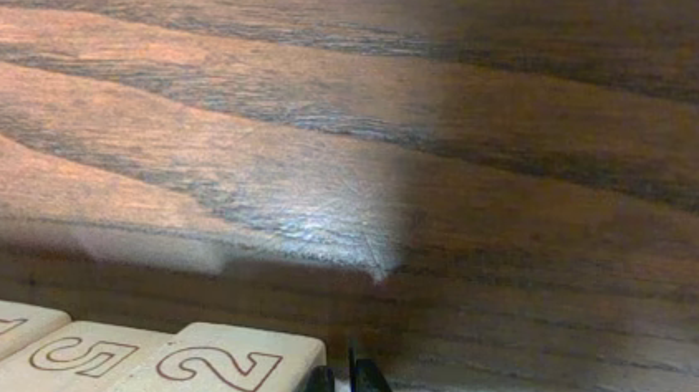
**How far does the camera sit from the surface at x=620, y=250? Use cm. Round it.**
8 centimetres.

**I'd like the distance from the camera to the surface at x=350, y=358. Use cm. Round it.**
10 centimetres.

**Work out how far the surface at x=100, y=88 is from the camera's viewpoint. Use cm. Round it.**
10 centimetres.

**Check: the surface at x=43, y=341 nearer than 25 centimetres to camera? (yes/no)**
Yes.

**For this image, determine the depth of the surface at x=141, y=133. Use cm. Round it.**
10 centimetres.

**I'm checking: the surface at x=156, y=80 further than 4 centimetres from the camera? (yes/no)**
Yes.

